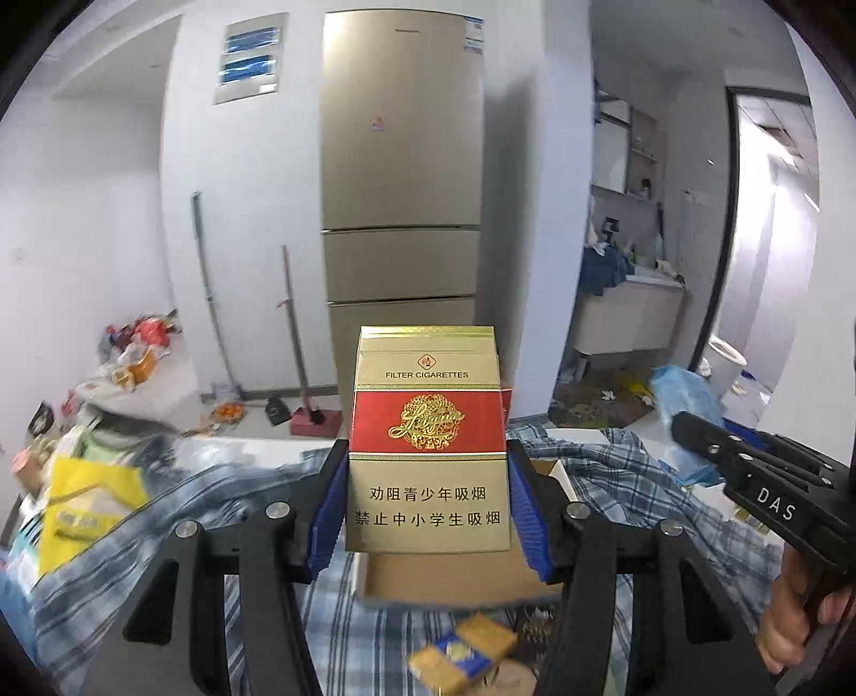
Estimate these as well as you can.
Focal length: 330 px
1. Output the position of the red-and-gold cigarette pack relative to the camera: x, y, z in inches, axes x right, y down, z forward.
0.0, 1.5, 4.1
